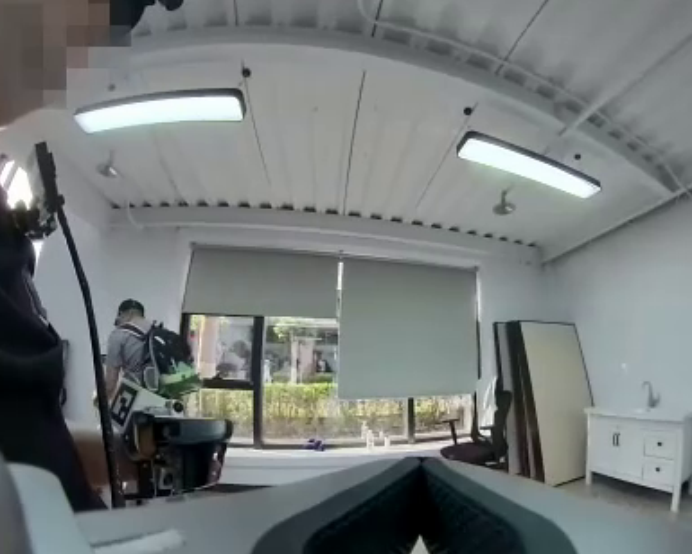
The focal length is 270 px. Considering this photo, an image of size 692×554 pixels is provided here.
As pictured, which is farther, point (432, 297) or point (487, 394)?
point (432, 297)

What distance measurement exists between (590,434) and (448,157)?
116.85 inches

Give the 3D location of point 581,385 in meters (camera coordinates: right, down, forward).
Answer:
(2.644, 1.191, 2.143)

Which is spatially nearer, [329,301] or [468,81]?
[468,81]

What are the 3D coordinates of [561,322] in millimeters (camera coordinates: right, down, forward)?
(2585, 483, 2561)

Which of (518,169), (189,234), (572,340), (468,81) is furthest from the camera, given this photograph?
(189,234)

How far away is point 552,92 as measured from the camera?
128.1 cm

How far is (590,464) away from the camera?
4.926 feet

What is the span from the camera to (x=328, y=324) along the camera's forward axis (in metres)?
3.10

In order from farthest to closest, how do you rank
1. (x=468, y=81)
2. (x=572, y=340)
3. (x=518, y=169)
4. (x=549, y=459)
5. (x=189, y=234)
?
(x=189, y=234), (x=572, y=340), (x=549, y=459), (x=518, y=169), (x=468, y=81)

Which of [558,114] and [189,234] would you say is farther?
[189,234]

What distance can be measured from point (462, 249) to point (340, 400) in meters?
2.31

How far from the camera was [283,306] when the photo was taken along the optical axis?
3.11 meters

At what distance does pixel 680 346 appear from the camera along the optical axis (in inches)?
46.00

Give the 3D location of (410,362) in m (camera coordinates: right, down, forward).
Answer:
(0.710, 0.969, 2.916)

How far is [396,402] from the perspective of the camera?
2.85 meters

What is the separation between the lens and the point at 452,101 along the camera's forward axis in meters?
1.60

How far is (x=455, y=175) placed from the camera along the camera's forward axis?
2.28m

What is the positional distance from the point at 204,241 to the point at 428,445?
11.307 ft

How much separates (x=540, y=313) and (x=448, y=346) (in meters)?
1.44

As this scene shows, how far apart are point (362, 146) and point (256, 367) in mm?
2404

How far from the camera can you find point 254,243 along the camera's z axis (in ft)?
10.48

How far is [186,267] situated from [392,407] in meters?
2.86
